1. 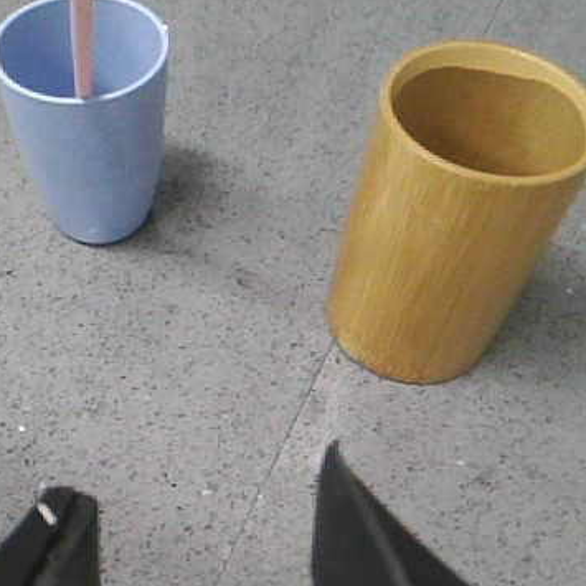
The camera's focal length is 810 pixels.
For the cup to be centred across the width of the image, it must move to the right.
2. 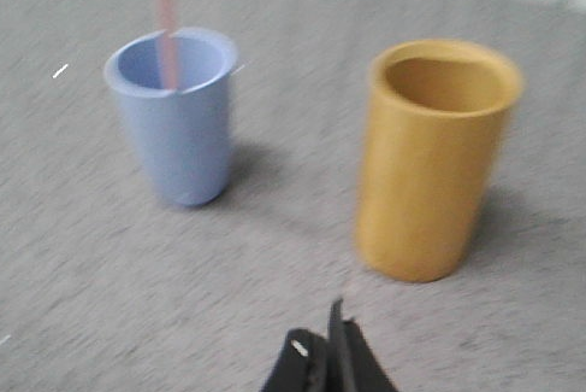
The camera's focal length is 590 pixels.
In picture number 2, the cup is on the right.
